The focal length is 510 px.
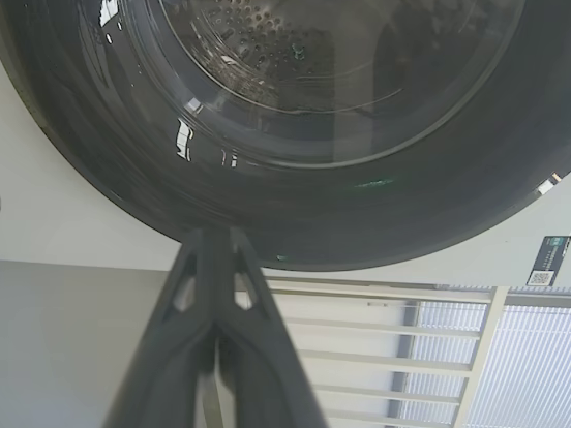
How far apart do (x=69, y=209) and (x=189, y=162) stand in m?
0.149

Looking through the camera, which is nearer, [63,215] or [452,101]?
[452,101]

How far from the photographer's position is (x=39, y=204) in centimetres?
49.0

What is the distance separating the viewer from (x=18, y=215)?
0.500m

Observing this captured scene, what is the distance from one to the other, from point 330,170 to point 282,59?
104mm

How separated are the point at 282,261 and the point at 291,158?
0.303 ft

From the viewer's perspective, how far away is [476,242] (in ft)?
1.709

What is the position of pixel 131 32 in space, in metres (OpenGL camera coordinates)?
(-0.124, 0.146, -0.388)

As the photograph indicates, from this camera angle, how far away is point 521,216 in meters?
0.497

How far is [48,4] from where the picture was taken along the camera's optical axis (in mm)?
333

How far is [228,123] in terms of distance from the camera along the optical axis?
1.474 ft

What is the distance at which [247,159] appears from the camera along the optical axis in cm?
44.7

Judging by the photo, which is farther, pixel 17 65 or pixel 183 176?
pixel 183 176

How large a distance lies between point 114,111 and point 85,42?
6.2 centimetres

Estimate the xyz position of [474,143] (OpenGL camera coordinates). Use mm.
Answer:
(147, 56, -412)

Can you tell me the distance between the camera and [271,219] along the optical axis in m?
0.465

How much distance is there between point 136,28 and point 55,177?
172 mm

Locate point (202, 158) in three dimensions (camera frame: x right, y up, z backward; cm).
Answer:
(-7.3, 4.8, -44.0)

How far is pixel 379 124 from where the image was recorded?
0.426 m

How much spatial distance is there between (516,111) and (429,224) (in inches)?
4.43
